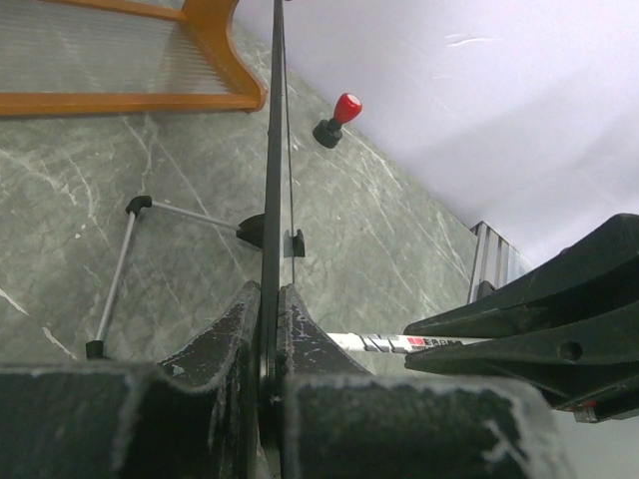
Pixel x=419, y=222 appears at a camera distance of 67 centimeters.
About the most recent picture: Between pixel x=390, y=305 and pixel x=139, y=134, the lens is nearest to pixel x=139, y=134.
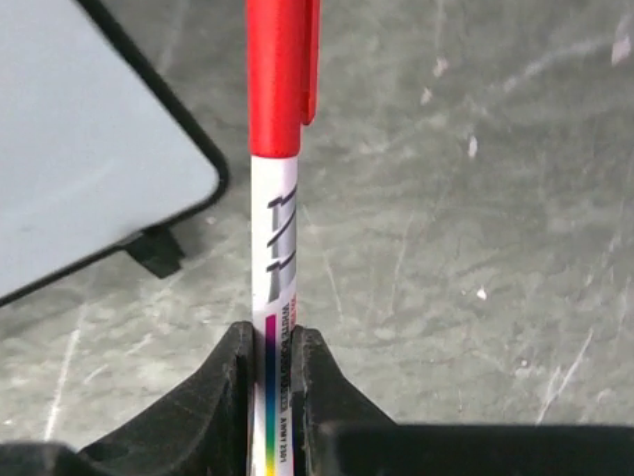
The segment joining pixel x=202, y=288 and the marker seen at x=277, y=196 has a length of 18 centimeters.
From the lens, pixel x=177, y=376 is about 30 centimeters away.
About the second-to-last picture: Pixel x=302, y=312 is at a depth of 11 centimeters.
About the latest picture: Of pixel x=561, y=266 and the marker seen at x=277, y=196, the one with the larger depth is pixel x=561, y=266.
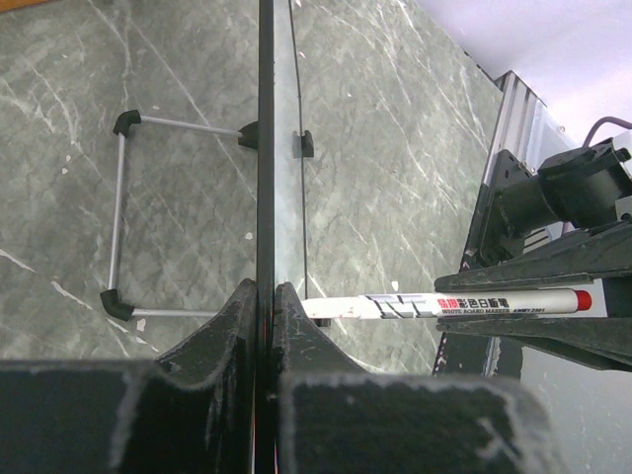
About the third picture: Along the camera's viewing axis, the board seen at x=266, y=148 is 14 centimeters out.
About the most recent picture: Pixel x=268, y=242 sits 13 centimeters from the camera.
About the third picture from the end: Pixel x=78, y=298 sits 29 centimeters from the camera.
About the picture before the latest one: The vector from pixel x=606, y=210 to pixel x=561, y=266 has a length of 3 centimeters.
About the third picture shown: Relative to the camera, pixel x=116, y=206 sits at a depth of 30 centimeters.
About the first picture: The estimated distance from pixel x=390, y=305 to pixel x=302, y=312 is 40 centimeters.
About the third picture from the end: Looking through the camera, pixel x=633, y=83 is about 63 centimeters away.
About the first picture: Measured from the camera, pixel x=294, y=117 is 64 centimeters away.
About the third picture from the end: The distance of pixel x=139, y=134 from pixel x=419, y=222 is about 42 centimeters.
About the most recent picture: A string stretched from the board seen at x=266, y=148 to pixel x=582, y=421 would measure 56 centimeters.
